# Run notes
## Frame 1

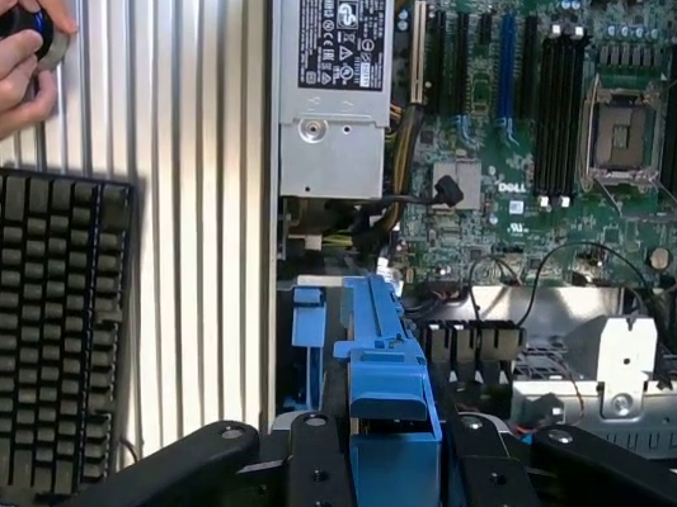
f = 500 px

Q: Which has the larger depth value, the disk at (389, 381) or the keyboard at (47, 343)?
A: the keyboard
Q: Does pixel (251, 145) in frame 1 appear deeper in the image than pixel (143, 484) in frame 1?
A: yep
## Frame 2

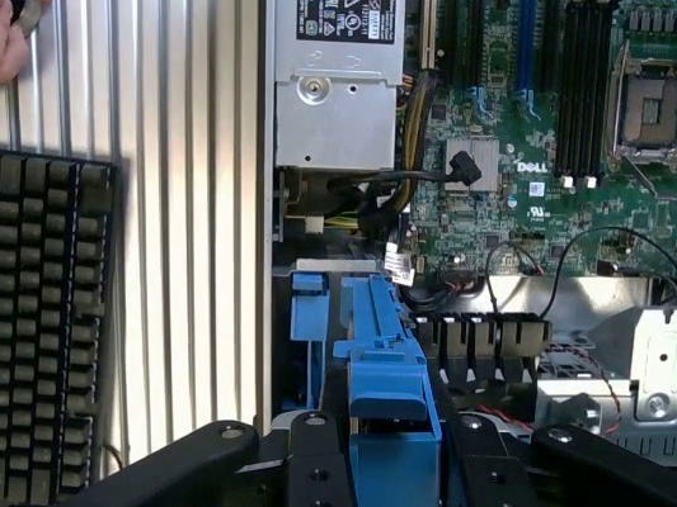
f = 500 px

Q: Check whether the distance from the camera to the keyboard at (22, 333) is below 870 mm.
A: yep
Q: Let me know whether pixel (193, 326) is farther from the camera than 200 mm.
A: yep
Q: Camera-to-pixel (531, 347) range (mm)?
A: 361 mm
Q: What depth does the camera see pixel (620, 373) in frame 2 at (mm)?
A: 371 mm
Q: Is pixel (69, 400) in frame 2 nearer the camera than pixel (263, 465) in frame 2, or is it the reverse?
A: pixel (263, 465) in frame 2
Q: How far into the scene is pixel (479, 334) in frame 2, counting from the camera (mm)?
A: 358 mm
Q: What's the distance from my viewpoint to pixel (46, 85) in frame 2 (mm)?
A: 406 mm
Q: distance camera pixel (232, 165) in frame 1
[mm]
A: 463 mm
